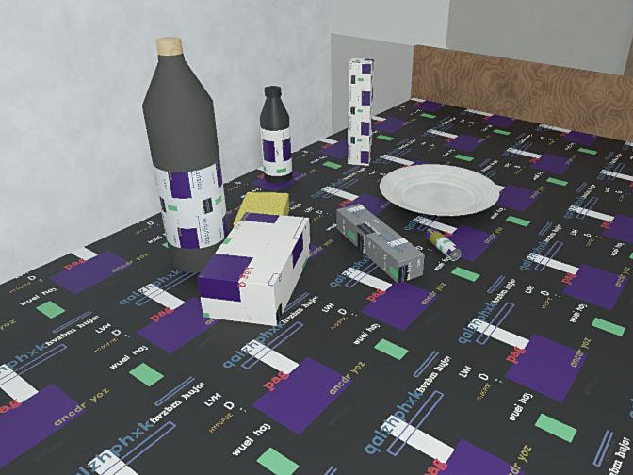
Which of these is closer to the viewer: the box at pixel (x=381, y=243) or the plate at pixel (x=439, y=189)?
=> the box
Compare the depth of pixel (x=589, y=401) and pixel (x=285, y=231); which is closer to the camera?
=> pixel (x=589, y=401)
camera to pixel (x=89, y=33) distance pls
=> about 111.0 centimetres
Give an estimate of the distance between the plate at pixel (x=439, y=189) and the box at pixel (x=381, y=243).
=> about 27.7 centimetres
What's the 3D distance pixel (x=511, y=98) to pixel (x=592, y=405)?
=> about 96.4 centimetres
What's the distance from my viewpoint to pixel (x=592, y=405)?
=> about 57.6 centimetres
